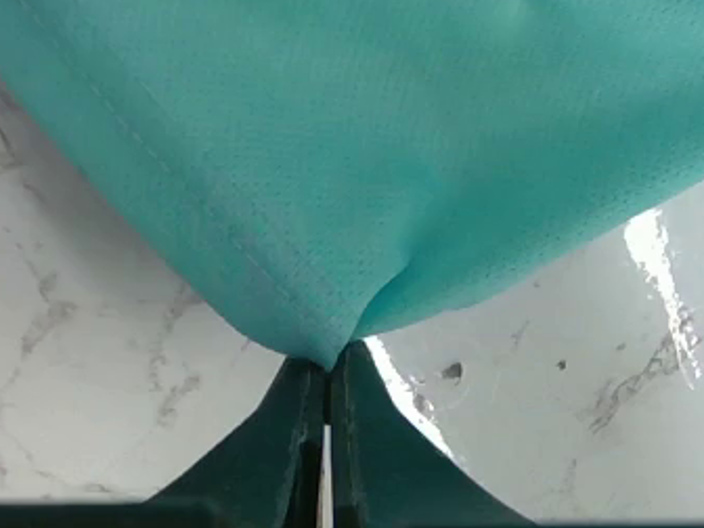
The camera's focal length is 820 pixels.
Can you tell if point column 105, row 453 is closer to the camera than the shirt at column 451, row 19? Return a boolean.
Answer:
False
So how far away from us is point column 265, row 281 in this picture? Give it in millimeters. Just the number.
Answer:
151
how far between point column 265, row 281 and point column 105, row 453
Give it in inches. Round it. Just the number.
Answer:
3
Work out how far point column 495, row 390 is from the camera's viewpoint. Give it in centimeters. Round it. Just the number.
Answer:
20
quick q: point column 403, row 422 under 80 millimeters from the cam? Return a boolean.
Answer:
False
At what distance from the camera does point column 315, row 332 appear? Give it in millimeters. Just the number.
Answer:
143
